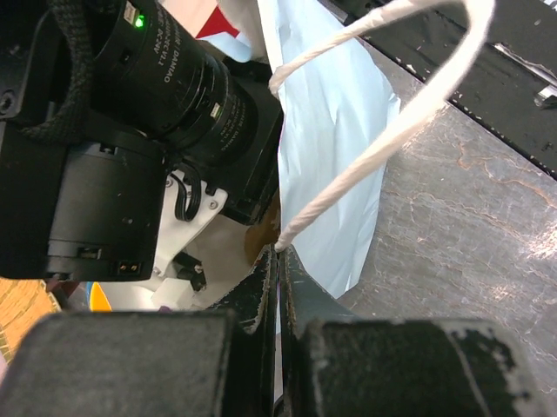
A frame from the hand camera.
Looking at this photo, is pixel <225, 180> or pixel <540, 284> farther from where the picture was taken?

pixel <540, 284>

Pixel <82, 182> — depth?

approx. 12.2 centimetres

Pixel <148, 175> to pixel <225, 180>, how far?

approx. 7.2 centimetres

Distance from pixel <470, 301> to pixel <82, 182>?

approx. 35.7 centimetres

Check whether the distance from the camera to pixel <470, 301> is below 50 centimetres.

yes

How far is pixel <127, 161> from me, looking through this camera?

approx. 13.1 centimetres

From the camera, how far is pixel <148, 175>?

approx. 13.9 centimetres

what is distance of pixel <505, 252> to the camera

approx. 33.1 centimetres

